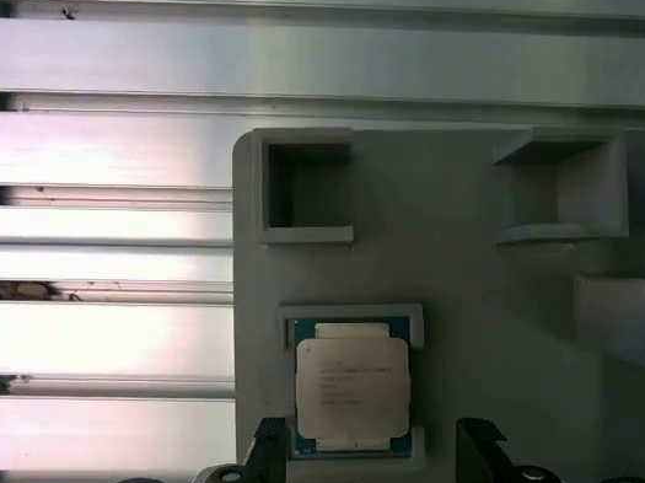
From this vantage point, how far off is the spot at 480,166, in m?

Approximately 0.199 metres.

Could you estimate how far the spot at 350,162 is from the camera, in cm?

Approximately 20.1 centimetres.

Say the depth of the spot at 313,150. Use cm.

Approximately 17.7 centimetres.

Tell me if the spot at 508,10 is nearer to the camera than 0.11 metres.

Nope.

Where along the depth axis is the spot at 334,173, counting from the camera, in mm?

Approximately 201 millimetres.

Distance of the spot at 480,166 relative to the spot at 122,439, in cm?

Approximately 18.8 centimetres.

